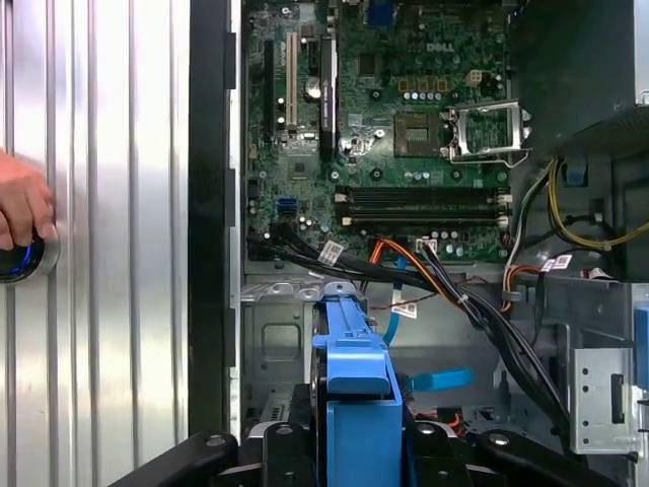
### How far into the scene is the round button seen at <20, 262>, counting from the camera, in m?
0.357 m.

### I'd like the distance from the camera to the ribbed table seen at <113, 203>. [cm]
38.9 cm.

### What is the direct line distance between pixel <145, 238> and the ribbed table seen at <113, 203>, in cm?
4.7 cm.

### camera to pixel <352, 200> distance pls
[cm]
36.1 cm.

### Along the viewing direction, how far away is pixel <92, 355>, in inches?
15.2 in.

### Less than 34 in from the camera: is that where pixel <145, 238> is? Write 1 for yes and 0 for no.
1

